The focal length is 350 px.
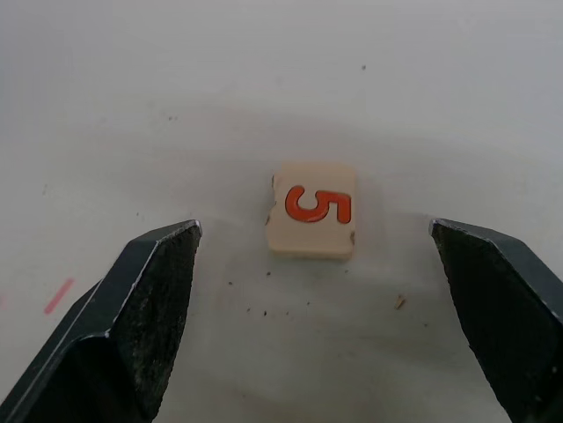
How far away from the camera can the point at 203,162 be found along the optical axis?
0.13 m

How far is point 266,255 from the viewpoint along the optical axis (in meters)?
0.10

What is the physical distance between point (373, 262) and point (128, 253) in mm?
66

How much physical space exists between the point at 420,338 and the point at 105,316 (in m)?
0.07

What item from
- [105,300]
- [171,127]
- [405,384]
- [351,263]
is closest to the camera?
[105,300]

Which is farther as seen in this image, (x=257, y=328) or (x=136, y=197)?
(x=136, y=197)

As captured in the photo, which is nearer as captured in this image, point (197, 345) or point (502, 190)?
point (197, 345)

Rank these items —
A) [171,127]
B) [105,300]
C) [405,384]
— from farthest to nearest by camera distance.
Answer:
1. [171,127]
2. [405,384]
3. [105,300]

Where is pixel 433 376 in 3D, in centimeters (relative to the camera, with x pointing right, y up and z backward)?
(3.6, -4.0, -8.0)

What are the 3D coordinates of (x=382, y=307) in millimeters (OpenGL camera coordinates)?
(28, -27, -94)

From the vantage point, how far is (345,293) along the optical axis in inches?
3.81

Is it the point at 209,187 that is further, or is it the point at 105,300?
the point at 209,187

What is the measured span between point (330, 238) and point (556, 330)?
0.06 m

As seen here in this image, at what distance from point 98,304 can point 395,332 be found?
7.0 cm

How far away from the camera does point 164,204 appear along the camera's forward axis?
0.386 ft

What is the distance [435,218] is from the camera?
105mm

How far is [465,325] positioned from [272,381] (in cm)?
5.0

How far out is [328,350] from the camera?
0.09 metres

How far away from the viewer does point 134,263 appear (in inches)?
2.68

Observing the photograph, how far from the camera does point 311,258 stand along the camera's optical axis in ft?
0.34

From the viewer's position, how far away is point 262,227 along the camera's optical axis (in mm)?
110

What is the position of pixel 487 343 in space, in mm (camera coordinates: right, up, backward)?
(45, -29, -73)

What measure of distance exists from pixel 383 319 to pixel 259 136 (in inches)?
3.09
